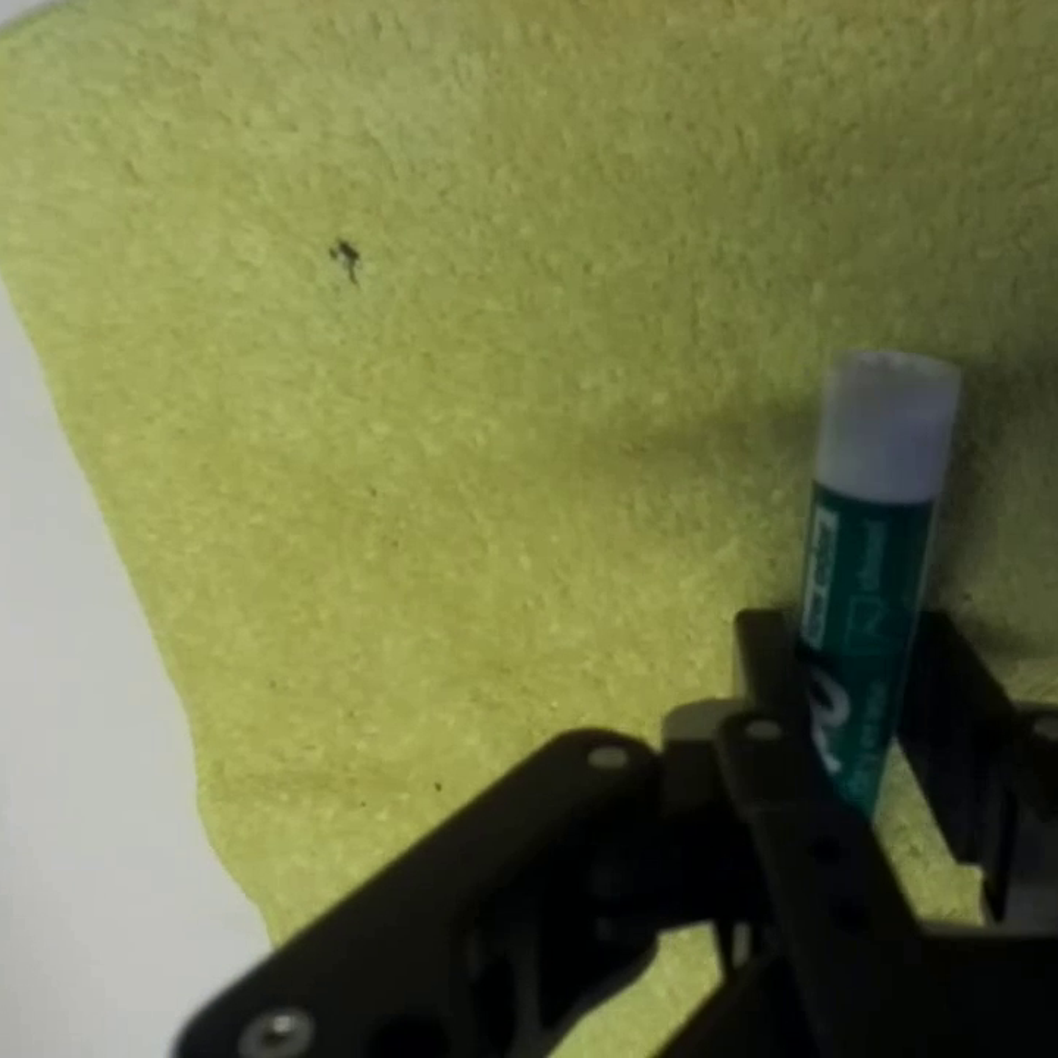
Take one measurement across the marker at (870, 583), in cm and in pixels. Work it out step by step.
Physical size ~ 1.8 cm
Endpoints: (803, 573), (924, 591)
Apparent size = sqrt((924 - 803)**2 + (591 - 573)**2) = 122 px
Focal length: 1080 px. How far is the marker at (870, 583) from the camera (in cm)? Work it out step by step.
Distance = focal length * physical size / apparent size = 1080 * 1.8 / 122 = 15.9 cm
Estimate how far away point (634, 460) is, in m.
0.182
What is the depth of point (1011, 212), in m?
0.152
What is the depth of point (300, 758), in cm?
22.9
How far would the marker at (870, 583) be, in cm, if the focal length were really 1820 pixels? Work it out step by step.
Distance = focal length * physical size / apparent size = 1820 * 1.8 / 122 = 26.9 cm
